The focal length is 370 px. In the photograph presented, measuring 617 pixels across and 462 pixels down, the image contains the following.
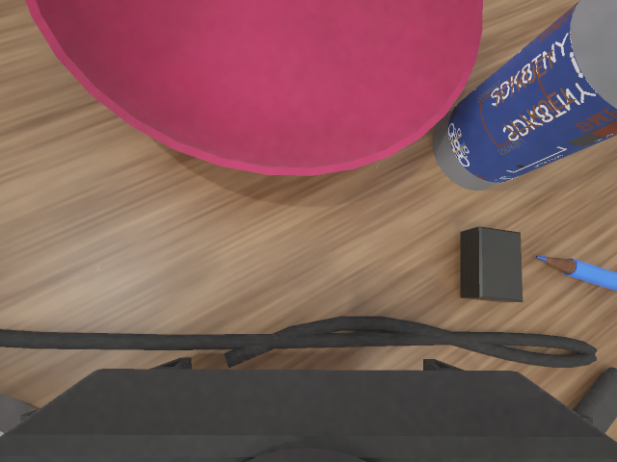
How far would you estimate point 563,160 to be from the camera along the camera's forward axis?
21.8 centimetres

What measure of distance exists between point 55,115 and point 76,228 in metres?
0.052

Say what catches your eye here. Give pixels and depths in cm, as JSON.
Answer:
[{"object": "block", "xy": [491, 265], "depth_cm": 17.6}, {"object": "bottle", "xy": [536, 103], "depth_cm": 13.6}, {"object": "USB stick", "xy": [601, 400], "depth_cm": 18.4}]

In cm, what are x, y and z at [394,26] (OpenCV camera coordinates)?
(4.5, -10.7, 19.2)

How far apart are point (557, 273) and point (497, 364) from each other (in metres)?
0.063

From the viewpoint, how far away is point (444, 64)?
170mm

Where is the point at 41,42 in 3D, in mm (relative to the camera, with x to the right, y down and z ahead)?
(-120, -85, 165)

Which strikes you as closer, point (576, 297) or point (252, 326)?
point (252, 326)

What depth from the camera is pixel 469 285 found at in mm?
181

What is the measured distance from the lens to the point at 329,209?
18.1cm

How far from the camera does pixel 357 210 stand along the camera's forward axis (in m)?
0.184

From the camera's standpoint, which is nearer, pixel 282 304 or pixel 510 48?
pixel 282 304

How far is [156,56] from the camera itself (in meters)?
0.166

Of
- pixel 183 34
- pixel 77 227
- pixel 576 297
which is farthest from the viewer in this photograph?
pixel 576 297

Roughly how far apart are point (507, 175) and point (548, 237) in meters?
0.057

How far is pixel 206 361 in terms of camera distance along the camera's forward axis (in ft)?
0.512

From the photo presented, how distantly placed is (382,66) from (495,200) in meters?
0.095

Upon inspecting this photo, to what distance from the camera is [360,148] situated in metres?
0.154
